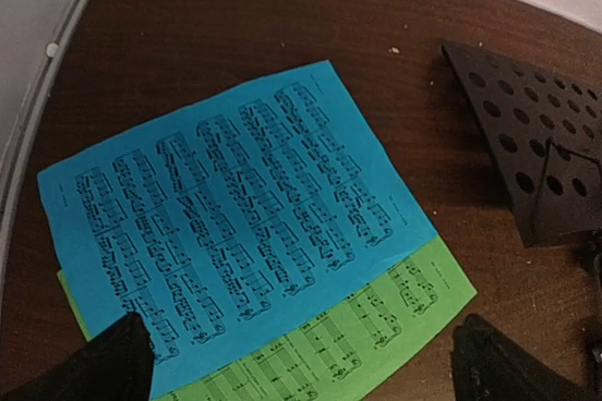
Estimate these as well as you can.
For the TCP to aim directly at the green sheet at 338,356, the required in-plane correction is 1.1 inches right and 6.4 inches down.
The horizontal offset in the image from the tool tip to the blue sheet at 231,216 is 2.2 inches left.
Along the gripper's pointing direction, the green sheet at 338,356 lies ahead of the fingertips by 4.0 inches.
